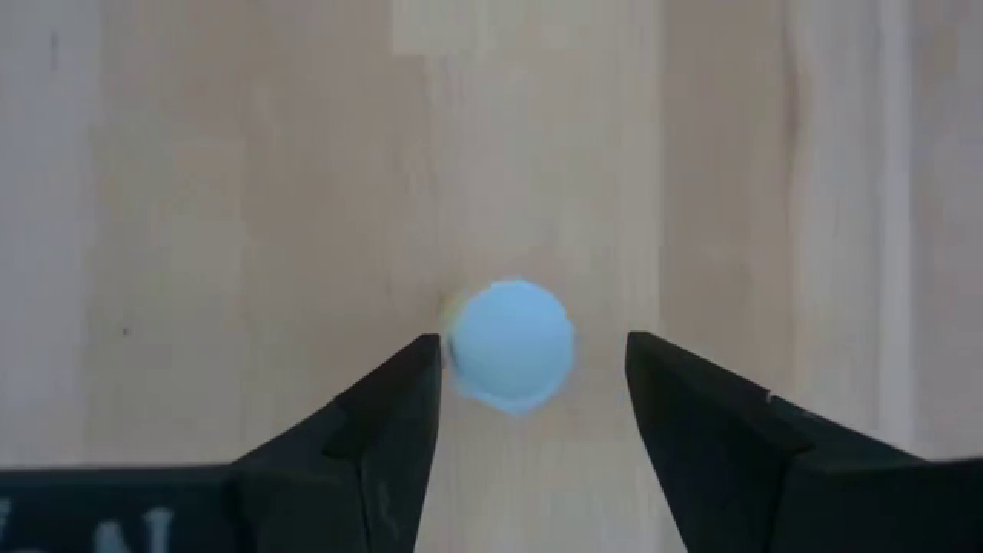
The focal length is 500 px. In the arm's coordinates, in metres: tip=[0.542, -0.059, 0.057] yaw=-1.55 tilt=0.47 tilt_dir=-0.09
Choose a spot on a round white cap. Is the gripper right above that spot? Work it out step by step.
Round white cap: at (512, 346)
Spot straight below the gripper: (530, 354)
Error right in the image ~ -0.005 m
Error up in the image ~ 0.002 m
Image right, in the arm's axes = (cos(yaw), sin(yaw)) = (cos(-1.55), sin(-1.55)) = (0.021, -1.000)
Image up, in the arm's axes = (-sin(yaw), cos(yaw)) = (1.000, 0.021)
Move = error right * image right + error up * image up = -0.005 * (0.021, -1.000) + 0.002 * (1.000, 0.021) = (0.002, 0.005) m
Target = tip + move = (0.542, -0.059) + (0.002, 0.005) = (0.544, -0.054) m
Distance to move = sqrt(0.002**2 + 0.005**2) = 0.005 m
Lined up (within 0.02 m)? 0.005 < 0.02, so yes
